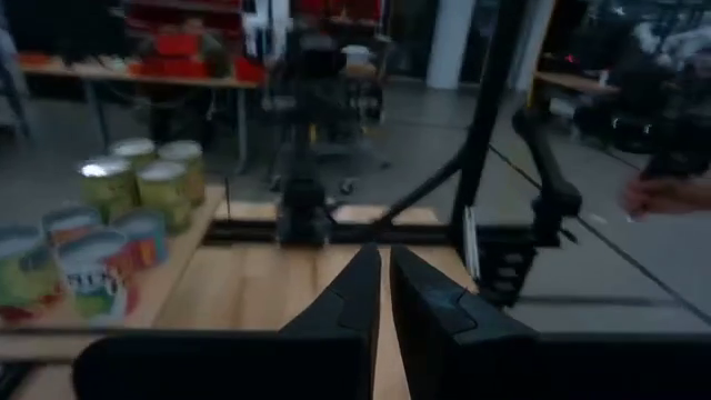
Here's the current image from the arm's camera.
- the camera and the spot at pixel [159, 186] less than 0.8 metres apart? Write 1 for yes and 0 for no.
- 1
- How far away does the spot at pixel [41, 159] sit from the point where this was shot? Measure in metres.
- roughly 2.987 metres
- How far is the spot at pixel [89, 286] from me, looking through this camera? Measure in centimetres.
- roughly 36.0 centimetres
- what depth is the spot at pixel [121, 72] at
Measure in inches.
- roughly 105.8 inches
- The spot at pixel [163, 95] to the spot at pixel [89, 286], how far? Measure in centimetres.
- roughly 309.5 centimetres
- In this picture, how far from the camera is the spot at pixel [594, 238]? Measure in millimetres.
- roughly 2715 millimetres
